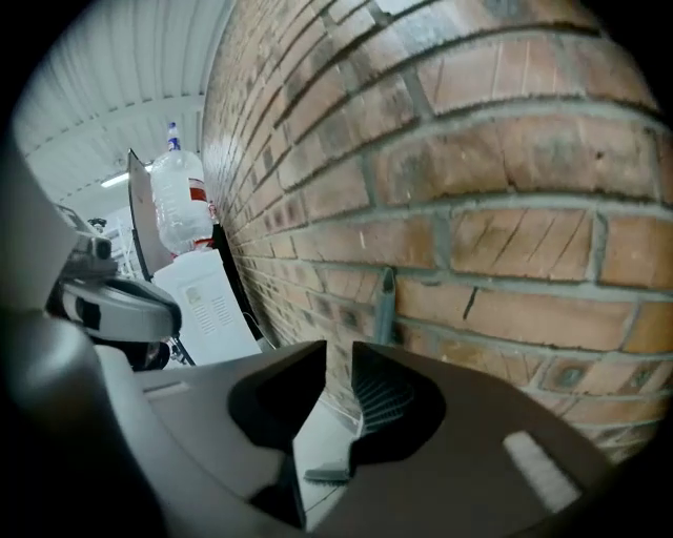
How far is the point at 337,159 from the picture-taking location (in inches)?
6.13

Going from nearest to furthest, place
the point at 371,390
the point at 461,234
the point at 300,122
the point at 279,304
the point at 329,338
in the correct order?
the point at 371,390
the point at 461,234
the point at 300,122
the point at 329,338
the point at 279,304

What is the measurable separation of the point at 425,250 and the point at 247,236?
0.599 metres

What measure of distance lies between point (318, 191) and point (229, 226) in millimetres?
855

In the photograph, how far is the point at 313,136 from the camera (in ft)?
0.537

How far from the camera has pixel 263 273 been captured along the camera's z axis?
53.4 cm

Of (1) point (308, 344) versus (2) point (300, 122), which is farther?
(2) point (300, 122)

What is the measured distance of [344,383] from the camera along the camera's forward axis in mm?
374

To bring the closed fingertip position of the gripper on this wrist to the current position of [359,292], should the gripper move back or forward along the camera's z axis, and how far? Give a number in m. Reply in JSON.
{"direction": "forward", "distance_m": 0.101}

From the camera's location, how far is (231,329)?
1.840 ft

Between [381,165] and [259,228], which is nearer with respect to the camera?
[381,165]

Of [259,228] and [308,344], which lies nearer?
[308,344]

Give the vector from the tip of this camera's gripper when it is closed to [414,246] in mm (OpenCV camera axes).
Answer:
(73, -69, 27)

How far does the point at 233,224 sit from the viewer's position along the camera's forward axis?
684 mm

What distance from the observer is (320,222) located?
21.4cm

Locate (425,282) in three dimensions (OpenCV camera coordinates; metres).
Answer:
(0.078, 0.016, 0.137)

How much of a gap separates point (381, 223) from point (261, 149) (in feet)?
1.014

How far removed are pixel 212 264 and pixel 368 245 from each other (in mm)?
626

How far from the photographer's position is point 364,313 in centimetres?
21.6

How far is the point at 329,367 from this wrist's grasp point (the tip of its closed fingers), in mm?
378

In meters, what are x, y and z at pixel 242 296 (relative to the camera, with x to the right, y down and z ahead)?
(-0.761, 0.247, 1.104)

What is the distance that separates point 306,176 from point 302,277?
189 mm

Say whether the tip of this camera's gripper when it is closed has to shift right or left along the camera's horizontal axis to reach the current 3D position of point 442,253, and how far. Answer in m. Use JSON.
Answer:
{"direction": "right", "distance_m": 0.090}

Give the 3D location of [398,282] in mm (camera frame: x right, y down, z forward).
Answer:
(59, 18, 159)

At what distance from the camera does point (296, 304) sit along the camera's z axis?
39.7 centimetres

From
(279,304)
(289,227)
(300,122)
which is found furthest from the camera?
(279,304)

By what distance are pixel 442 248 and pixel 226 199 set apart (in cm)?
91.8
